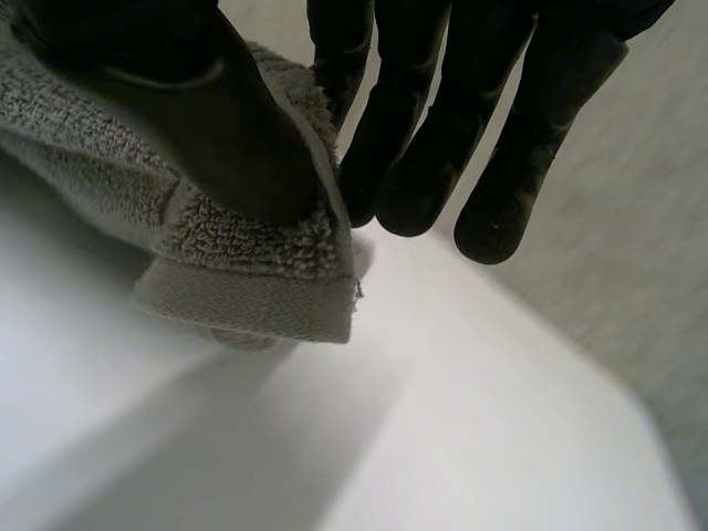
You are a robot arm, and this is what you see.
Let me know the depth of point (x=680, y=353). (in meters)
0.584
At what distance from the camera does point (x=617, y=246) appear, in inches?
23.2
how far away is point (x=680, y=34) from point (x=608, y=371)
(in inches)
17.5
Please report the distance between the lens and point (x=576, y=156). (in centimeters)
58.7
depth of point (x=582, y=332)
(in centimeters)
62.9
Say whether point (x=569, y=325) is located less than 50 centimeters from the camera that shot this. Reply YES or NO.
NO
